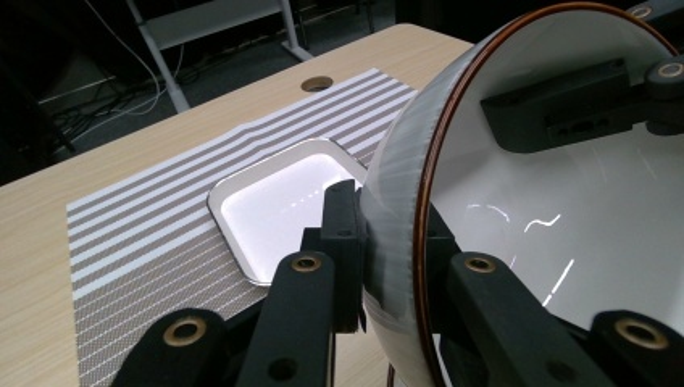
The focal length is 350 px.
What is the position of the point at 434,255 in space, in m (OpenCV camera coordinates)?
(0.020, 0.013, 0.076)

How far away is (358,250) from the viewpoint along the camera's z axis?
7.8 centimetres

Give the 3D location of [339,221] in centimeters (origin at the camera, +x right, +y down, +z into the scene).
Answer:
(-0.1, 0.7, 8.6)

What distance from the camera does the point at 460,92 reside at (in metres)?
0.073

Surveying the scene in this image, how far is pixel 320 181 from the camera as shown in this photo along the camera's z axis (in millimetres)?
376

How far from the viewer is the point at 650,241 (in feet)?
0.436

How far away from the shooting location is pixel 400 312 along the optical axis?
0.070 metres

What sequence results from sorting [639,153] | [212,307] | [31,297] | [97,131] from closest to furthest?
[639,153] → [212,307] → [31,297] → [97,131]

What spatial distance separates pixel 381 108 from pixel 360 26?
2.137 metres

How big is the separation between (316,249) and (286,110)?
432 mm

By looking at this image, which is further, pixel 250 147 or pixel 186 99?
pixel 186 99

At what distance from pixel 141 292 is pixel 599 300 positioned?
0.327m

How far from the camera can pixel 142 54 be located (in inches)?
73.75

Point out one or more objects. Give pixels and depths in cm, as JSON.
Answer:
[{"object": "striped mat", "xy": [137, 242], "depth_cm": 34.7}]

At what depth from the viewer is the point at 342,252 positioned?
7.8 cm

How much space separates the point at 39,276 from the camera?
1.090 feet

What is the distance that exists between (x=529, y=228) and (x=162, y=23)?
6.685ft

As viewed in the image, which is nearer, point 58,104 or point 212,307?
point 212,307
